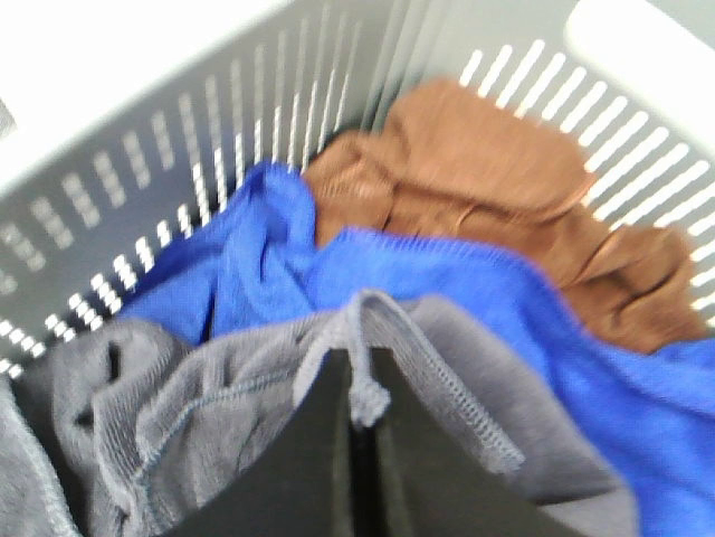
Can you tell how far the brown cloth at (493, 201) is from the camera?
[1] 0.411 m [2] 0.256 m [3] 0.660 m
2
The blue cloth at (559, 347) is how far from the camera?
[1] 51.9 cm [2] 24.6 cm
2
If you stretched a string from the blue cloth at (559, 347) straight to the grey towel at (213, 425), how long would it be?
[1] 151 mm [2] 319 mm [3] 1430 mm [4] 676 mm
1
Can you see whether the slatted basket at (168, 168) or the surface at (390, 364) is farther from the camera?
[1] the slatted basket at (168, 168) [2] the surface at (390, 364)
1
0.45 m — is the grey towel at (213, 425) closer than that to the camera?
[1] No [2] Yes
2
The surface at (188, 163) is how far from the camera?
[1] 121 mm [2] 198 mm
2
